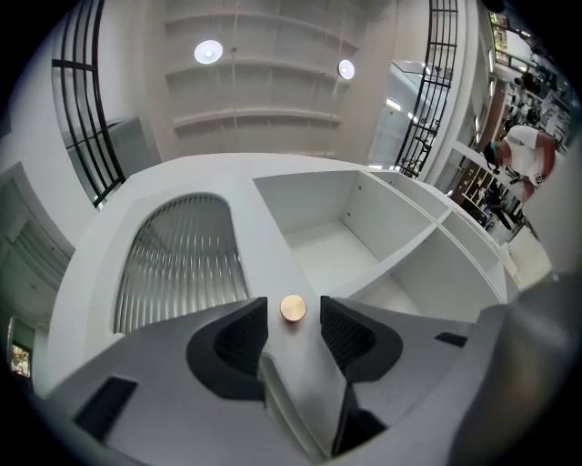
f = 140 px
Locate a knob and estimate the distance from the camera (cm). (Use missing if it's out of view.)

(294, 308), 9.9 cm

